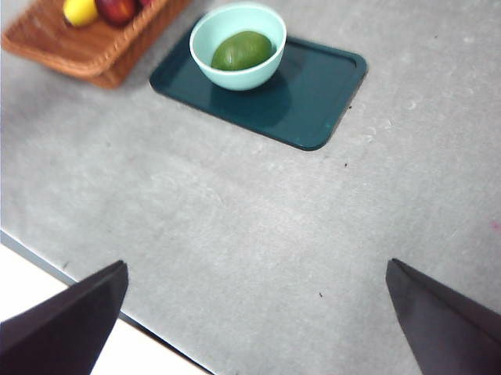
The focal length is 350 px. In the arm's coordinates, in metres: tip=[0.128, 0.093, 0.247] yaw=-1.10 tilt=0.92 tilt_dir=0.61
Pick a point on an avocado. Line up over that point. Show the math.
Avocado: pixel (240, 50)
Where the gripper would land: (299, 347)
Offset right in the image ≈ -0.050 m
Offset up in the image ≈ 0.326 m
Image right, in the arm's axes = (cos(yaw), sin(yaw)) = (cos(-1.10), sin(-1.10)) = (0.454, -0.891)
Image up, in the arm's axes = (-sin(yaw), cos(yaw)) = (0.891, 0.454)
Move = offset right × image right + offset up × image up = -0.050 × (0.454, -0.891) + 0.326 × (0.891, 0.454) = (0.268, 0.193) m
New position = tip + move = (0.128, 0.093) + (0.268, 0.193) = (0.396, 0.286) m
Distance to move = √(0.268² + 0.193²) = 0.330 m
Already lined up (within 0.02 m)? 0.330 ≥ 0.02, so no
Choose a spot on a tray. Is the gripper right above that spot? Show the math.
Tray: pixel (313, 93)
Where the gripper would land: (299, 347)
Offset right in the image ≈ 0.034 m
Offset up in the image ≈ 0.297 m
Image right, in the arm's axes = (cos(yaw), sin(yaw)) = (cos(-1.10), sin(-1.10)) = (0.454, -0.891)
Image up, in the arm's axes = (-sin(yaw), cos(yaw)) = (0.891, 0.454)
Move = offset right × image right + offset up × image up = 0.034 × (0.454, -0.891) + 0.297 × (0.891, 0.454) = (0.280, 0.105) m
New position = tip + move = (0.128, 0.093) + (0.280, 0.105) = (0.408, 0.198) m
Distance to move = √(0.280² + 0.105²) = 0.299 m
Lined up (within 0.02 m)? 0.299 ≥ 0.02, so no
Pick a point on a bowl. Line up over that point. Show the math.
Bowl: pixel (206, 35)
Where the gripper would land: (299, 347)
Offset right in the image ≈ -0.095 m
Offset up in the image ≈ 0.358 m
Image right, in the arm's axes = (cos(yaw), sin(yaw)) = (cos(-1.10), sin(-1.10)) = (0.454, -0.891)
Image up, in the arm's axes = (-sin(yaw), cos(yaw)) = (0.891, 0.454)
Move = offset right × image right + offset up × image up = -0.095 × (0.454, -0.891) + 0.358 × (0.891, 0.454) = (0.276, 0.247) m
New position = tip + move = (0.128, 0.093) + (0.276, 0.247) = (0.404, 0.340) m
Distance to move = √(0.276² + 0.247²) = 0.370 m
Already lined up (within 0.02 m)? 0.370 ≥ 0.02, so no
